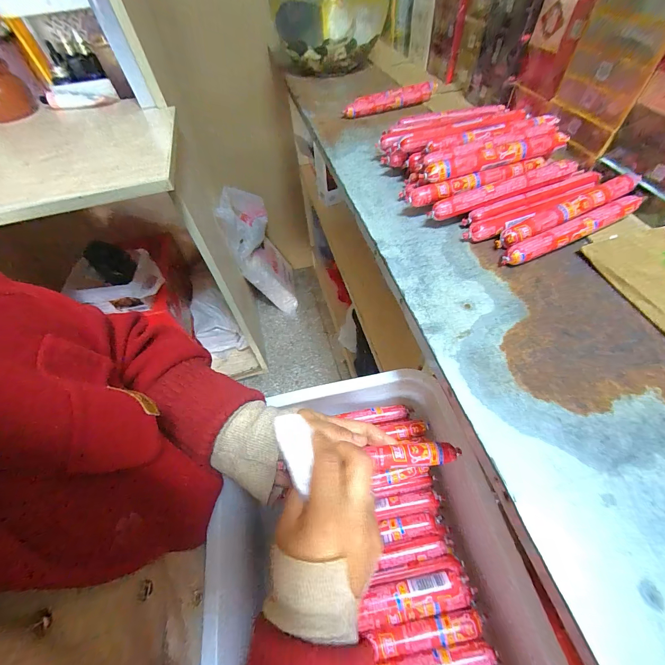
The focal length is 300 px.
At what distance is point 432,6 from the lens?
2.065 feet

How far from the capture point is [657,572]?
0.161 metres

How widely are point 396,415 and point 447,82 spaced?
65.3 cm

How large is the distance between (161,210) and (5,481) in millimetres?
1081

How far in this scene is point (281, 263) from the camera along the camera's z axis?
1264mm

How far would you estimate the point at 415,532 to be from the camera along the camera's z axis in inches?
12.08

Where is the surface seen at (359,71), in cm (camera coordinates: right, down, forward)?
(5.8, -56.1, 65.6)

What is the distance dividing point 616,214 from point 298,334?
1.065m

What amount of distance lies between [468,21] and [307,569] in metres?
0.815

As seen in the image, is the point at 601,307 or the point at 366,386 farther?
the point at 366,386

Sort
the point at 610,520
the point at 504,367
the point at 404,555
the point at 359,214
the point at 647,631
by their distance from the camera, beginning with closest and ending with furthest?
the point at 647,631
the point at 610,520
the point at 504,367
the point at 404,555
the point at 359,214

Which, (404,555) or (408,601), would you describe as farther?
(404,555)

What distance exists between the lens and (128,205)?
3.277 feet

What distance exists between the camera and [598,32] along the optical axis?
1.098 ft

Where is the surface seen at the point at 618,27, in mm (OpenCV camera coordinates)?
(295, -315, 315)

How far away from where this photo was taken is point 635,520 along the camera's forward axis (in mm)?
174

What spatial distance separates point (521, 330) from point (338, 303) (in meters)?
1.087

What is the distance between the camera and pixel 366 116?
0.514 m

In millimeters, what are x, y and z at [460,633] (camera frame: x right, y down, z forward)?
(110, 260, 263)

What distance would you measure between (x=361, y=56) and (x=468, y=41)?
0.240 metres

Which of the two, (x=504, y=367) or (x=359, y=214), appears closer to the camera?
(x=504, y=367)

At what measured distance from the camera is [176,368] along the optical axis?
317 mm

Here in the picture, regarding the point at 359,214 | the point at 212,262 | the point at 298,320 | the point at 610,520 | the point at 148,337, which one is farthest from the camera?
the point at 298,320
